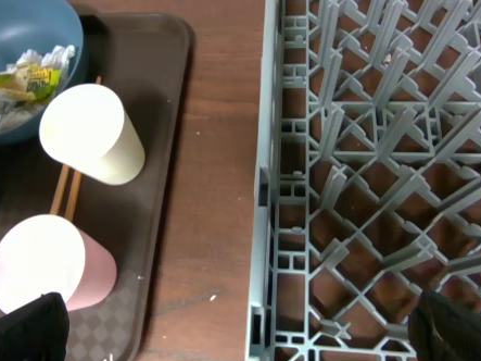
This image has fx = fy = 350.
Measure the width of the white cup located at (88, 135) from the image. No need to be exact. 9 cm
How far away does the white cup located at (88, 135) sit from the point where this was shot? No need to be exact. 30 cm
